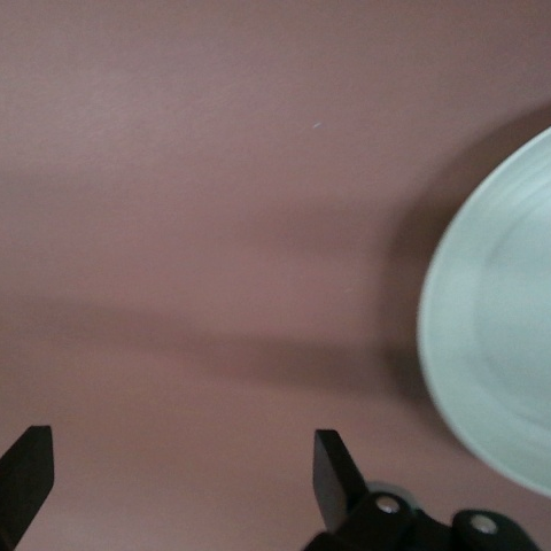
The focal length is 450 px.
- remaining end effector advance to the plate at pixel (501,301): 9cm.
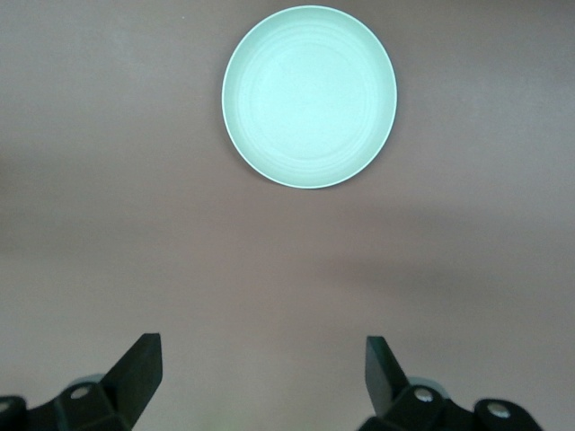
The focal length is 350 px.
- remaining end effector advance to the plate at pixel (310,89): 32cm.
